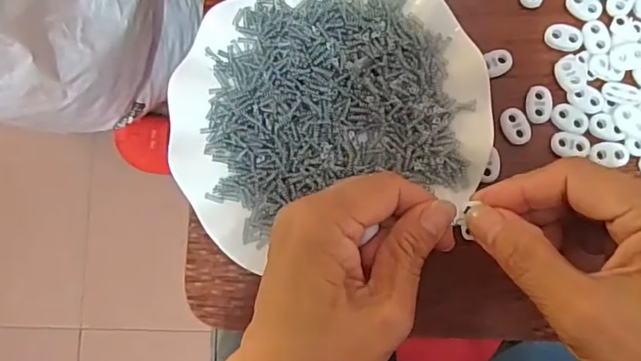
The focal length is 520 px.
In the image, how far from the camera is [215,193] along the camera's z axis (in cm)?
31.3

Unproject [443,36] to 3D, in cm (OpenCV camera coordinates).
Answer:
(7.4, -8.6, 30.3)

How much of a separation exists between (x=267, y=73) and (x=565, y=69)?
17.9 centimetres

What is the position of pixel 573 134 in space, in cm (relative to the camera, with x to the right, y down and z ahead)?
(15.2, -2.7, 29.8)

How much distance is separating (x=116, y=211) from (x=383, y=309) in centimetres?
79.7

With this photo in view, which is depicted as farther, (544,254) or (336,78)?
(336,78)

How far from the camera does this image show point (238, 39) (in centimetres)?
31.8

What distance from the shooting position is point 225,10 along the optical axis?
317 mm

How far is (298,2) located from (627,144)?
216 millimetres

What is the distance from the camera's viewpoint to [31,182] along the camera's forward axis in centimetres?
87.3

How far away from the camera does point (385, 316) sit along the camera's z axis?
0.675ft

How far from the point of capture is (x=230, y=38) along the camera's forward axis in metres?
0.319

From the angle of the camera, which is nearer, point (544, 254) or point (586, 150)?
point (544, 254)

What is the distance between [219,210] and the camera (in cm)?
30.9

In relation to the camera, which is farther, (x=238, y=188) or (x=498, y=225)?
(x=238, y=188)

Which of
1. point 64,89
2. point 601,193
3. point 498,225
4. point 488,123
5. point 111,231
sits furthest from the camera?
point 111,231

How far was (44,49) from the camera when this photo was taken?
1.878 ft

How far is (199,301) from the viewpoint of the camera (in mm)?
327

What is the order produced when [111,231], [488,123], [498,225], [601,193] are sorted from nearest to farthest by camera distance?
[601,193] → [498,225] → [488,123] → [111,231]

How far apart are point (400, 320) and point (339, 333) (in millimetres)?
25

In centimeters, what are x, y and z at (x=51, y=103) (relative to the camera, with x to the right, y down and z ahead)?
(-30.4, -8.8, 61.6)

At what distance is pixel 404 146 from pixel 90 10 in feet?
1.596

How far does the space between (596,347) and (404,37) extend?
195mm
